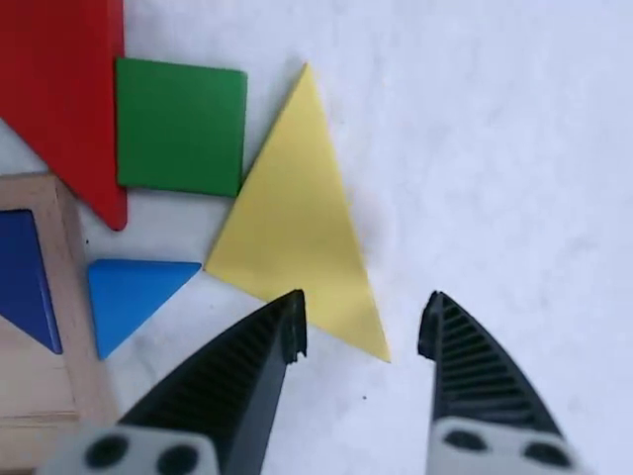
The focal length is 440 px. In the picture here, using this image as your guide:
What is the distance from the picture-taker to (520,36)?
0.135 m

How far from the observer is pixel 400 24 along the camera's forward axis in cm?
13.5

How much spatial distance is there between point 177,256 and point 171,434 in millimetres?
82

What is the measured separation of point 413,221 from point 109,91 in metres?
0.102

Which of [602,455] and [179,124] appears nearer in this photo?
[179,124]

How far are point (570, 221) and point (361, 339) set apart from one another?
0.265 ft

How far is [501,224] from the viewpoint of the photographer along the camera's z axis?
14.8 cm

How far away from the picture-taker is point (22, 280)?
142 millimetres

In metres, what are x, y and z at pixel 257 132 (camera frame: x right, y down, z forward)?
(-0.022, -0.034, 0.144)

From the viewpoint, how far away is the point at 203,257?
150 millimetres

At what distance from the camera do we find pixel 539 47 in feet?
0.444

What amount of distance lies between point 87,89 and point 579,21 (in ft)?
0.488

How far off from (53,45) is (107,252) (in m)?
0.064

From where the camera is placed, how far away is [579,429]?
0.172 m

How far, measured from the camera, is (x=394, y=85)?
13.8 centimetres

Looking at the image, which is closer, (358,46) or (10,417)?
(358,46)

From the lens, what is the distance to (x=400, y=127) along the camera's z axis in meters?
0.140

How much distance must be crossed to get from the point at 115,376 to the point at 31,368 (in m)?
0.030

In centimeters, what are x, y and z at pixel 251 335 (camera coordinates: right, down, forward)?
(-1.8, 2.4, 10.8)

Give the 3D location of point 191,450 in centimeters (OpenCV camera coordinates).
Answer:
(-2.2, 3.4, 7.3)
